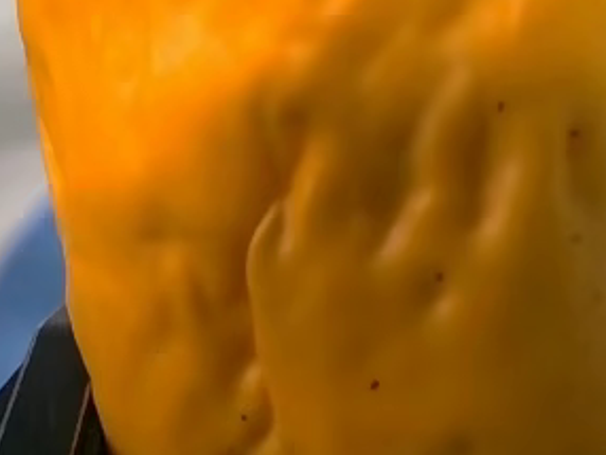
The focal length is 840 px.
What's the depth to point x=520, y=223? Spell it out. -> Five centimetres
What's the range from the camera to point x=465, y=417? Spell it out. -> Six centimetres
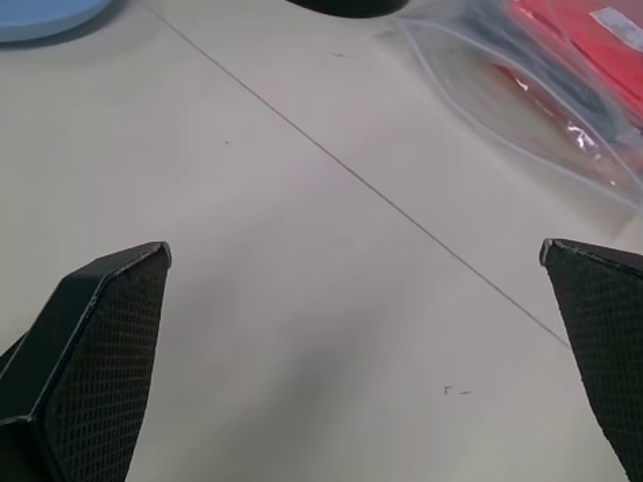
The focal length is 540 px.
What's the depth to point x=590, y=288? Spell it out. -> Nine centimetres
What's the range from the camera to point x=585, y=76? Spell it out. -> Forty centimetres
